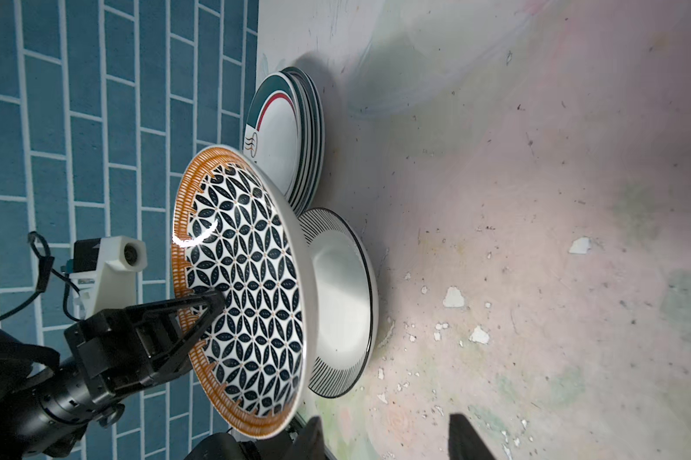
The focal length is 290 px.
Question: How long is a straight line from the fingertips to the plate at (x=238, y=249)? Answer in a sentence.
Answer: The distance separating the plate at (x=238, y=249) from the fingertips is 22.4 centimetres.

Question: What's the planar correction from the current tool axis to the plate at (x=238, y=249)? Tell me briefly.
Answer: It's 13.1 centimetres to the left and 2.4 centimetres down.

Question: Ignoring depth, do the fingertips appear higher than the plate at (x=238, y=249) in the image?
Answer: No.

